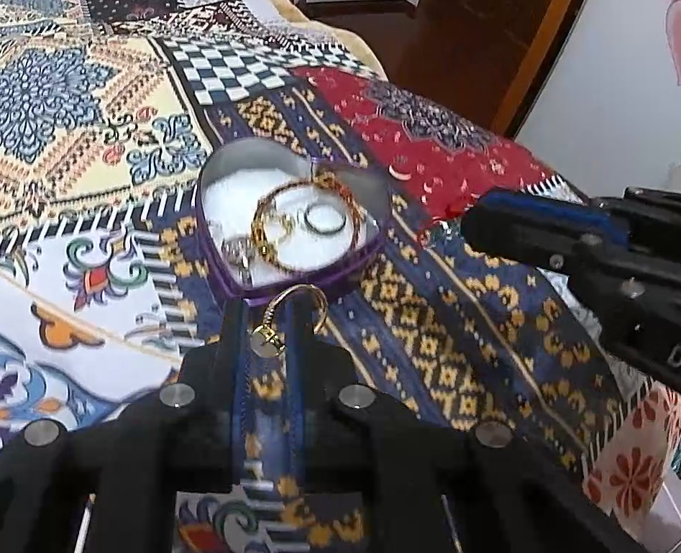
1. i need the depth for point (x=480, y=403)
I'd estimate 20.0 cm.
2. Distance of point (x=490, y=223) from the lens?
It's 14.2 cm away.
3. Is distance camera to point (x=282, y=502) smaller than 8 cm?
No
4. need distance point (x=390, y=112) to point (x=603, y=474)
About 28.4 cm apart.
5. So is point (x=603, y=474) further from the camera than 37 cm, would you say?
No
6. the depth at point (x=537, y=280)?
Looks like 24.2 cm.
